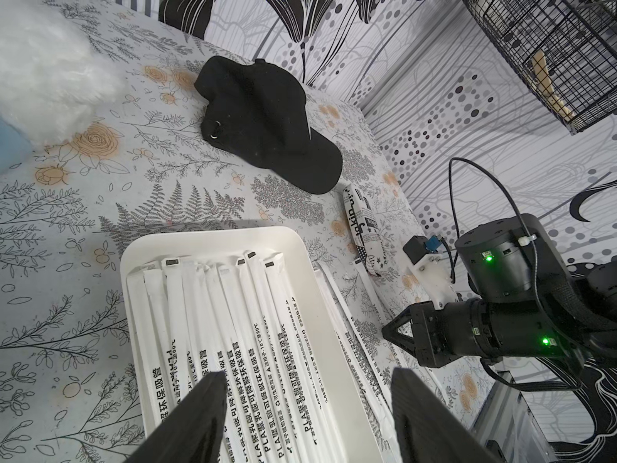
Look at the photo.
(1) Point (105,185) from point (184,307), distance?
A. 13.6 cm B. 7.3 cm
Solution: A
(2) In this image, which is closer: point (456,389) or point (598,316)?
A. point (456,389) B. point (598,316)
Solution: B
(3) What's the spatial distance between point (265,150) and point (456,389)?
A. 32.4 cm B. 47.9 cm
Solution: B
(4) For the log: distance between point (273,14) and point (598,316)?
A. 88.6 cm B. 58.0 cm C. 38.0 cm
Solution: B
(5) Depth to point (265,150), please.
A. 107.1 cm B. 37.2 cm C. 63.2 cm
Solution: B
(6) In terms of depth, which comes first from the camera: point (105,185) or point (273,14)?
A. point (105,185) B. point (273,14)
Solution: A
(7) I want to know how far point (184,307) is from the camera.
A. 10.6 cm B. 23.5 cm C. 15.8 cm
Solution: B
